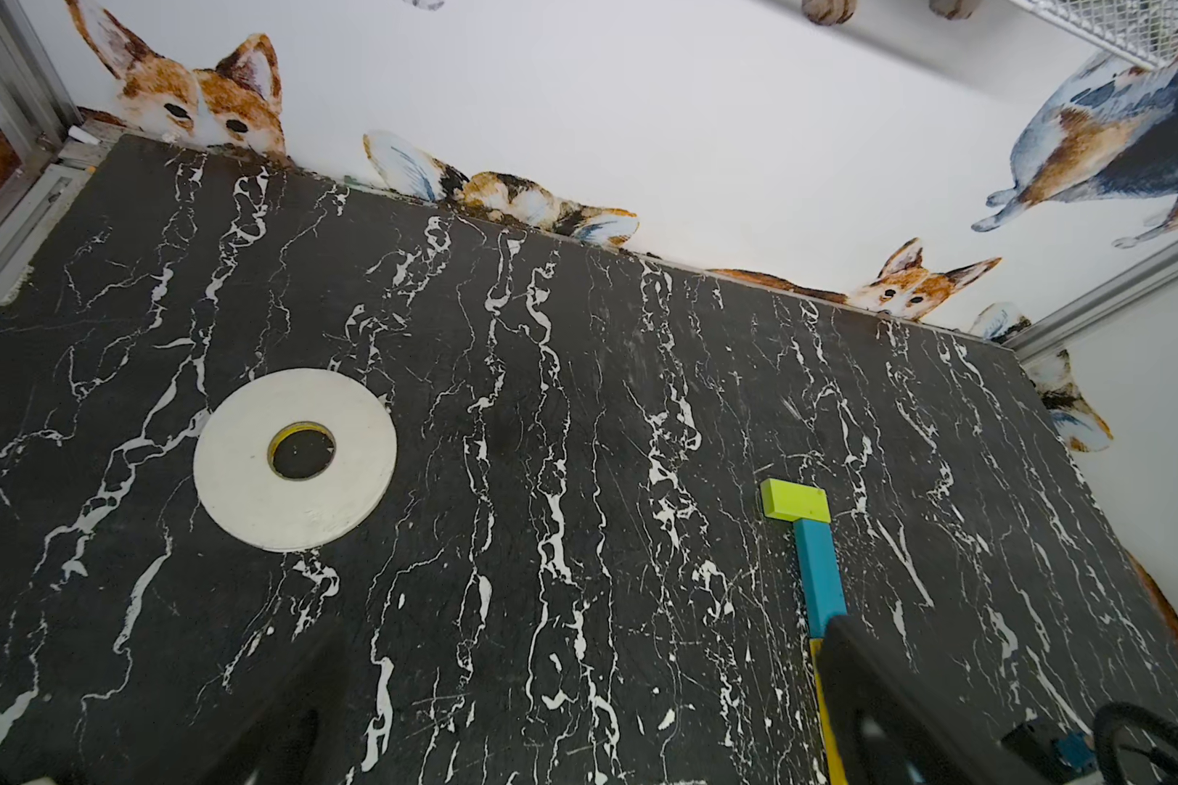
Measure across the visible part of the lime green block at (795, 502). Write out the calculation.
Actual size ≈ 6.4 cm
Opposite edges: (761, 496), (828, 509)
Size in the image = √((828 - 761)² + (509 - 496)²) = 68 px
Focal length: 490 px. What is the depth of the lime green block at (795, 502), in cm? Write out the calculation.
Distance from the camera = focal length × actual size / size in the image = 490 × 6.4 / 68 = 46.1 cm
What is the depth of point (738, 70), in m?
0.421
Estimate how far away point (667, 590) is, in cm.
37.5
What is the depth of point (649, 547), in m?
0.387
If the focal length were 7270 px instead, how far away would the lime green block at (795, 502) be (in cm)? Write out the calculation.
Distance from the camera = focal length × actual size / size in the image = 7270 × 6.4 / 68 = 684.2 cm
